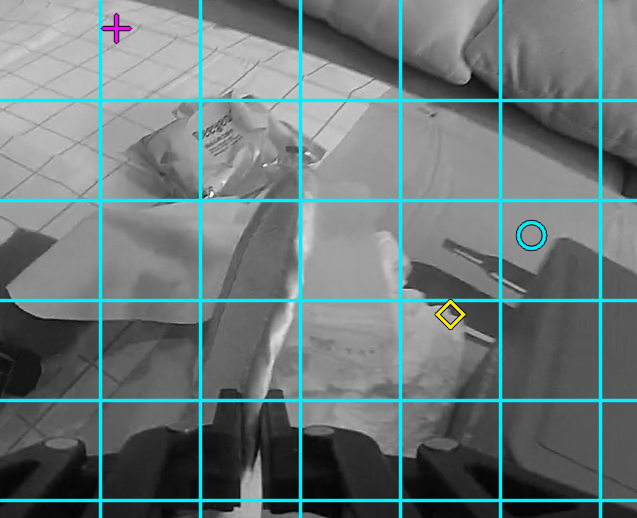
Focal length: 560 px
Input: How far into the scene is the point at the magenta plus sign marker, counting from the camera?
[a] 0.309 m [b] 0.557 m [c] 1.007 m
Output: b
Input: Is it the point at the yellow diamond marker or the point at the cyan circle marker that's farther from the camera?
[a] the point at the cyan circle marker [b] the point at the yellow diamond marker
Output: a
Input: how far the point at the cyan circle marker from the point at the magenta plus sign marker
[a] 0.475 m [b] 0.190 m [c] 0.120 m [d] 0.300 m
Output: a
